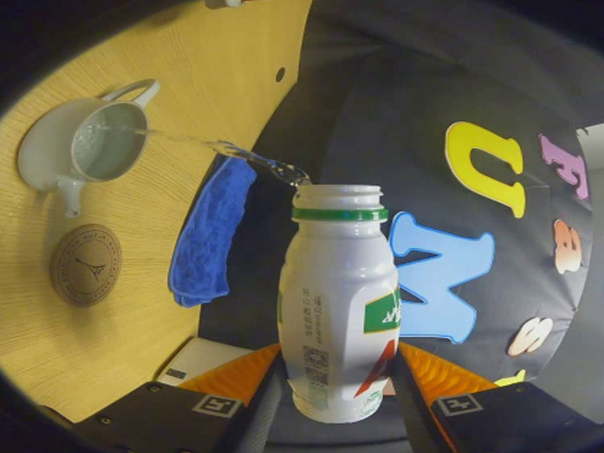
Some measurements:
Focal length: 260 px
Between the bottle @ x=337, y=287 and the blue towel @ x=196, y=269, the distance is 11.8 in.
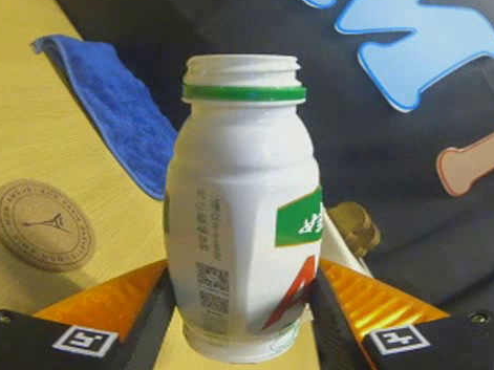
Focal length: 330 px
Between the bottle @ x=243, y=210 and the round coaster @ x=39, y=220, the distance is 6.0 in.
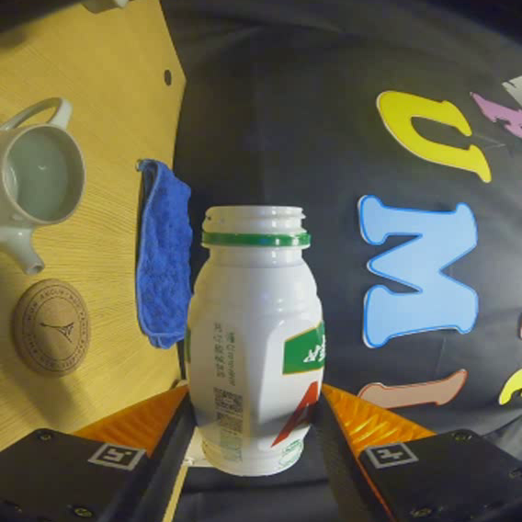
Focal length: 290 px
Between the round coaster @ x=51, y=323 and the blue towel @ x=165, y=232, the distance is 8.4 in.
